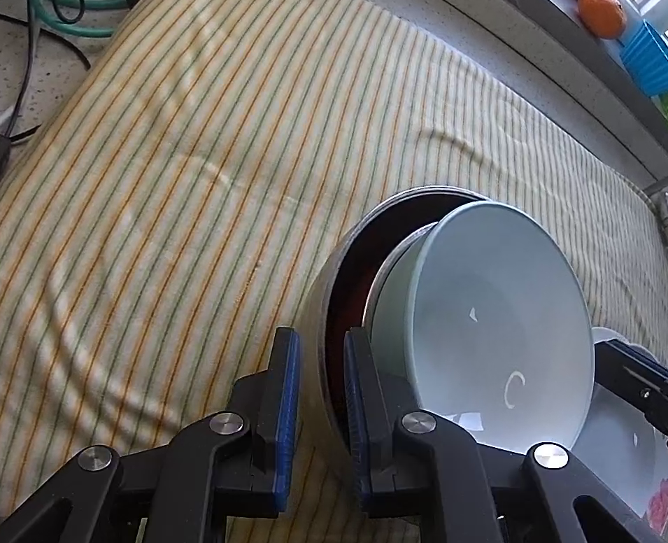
What depth would a depth sensor at the camera report for pixel column 40, row 268 (cm)? Format: JSON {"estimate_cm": 16.1}
What depth would a depth sensor at the camera report for pixel column 284, row 117 (cm)? Format: JSON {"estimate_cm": 23.7}
What depth would a depth sensor at the camera report for pixel column 217, row 294 (cm)? Format: JSON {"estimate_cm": 19.5}
What depth would a depth sensor at the camera report for pixel column 61, row 285 (cm)? Format: JSON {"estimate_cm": 16.3}
What depth would a depth sensor at the camera report for pixel column 462, row 42 (cm)? Format: JSON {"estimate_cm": 41.6}
